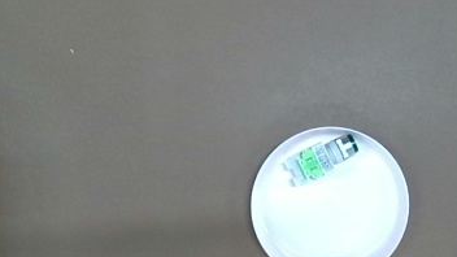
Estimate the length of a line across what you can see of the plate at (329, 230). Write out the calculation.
Actual size ≈ 18.4 cm
Edges: (251, 205), (408, 205)
Apparent size = 408 - 251 = 157 px
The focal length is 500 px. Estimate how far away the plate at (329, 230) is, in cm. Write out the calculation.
Depth = focal length · actual size / apparent size = 500 · 18.4 / 157 = 58.6 cm
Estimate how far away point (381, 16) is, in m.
0.584
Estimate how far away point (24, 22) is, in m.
0.585
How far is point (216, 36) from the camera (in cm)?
58.6
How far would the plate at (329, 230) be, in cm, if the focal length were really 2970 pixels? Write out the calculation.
Depth = focal length · actual size / apparent size = 2970 · 18.4 / 157 = 348.1 cm
